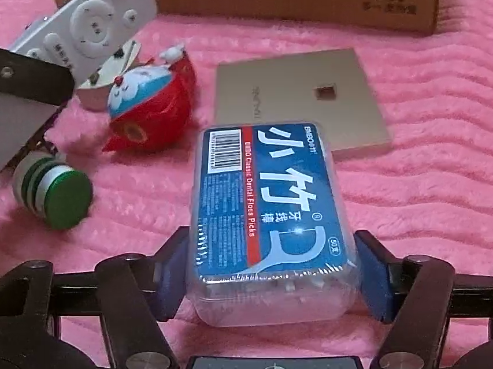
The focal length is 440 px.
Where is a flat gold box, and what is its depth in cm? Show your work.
Position in the image: (304, 97)
Edges: (212, 116), (375, 97)
Span in the image = √((375 - 212)² + (116 - 97)²) = 164 px
True span ≈ 8.9 cm
Depth = focal length · true span / span in the image = 440 · 8.9 / 164 = 23.9 cm
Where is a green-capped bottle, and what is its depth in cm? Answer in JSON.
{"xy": [53, 183], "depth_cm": 18.1}
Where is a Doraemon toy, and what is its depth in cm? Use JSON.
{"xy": [148, 111], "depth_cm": 20.6}
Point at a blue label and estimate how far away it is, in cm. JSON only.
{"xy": [270, 215], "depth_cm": 13.2}
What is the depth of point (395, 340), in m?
0.06
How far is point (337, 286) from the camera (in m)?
0.12
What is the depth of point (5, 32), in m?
0.36
